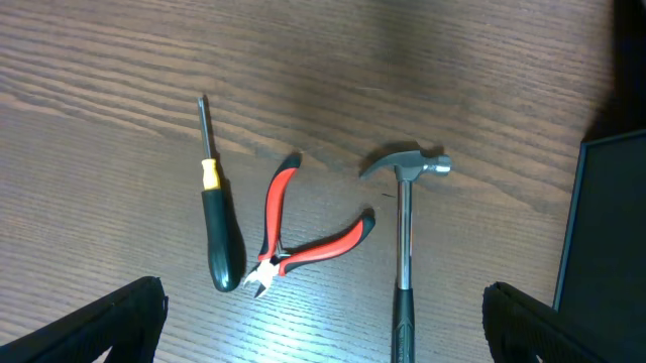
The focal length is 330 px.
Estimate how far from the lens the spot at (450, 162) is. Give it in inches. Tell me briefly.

The distance between the lens and the spot at (450, 162) is 10.0 inches.

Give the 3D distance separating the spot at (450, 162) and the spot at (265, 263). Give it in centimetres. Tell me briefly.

Between the spot at (450, 162) and the spot at (265, 263), the distance is 16.2 centimetres.

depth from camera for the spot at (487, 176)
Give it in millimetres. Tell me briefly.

From where the picture was taken, the spot at (487, 176) is about 253 millimetres away.

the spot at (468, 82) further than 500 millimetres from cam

No

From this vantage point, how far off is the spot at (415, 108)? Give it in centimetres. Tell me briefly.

The spot at (415, 108) appears at a camera distance of 25.7 centimetres.

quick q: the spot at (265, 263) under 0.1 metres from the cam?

No

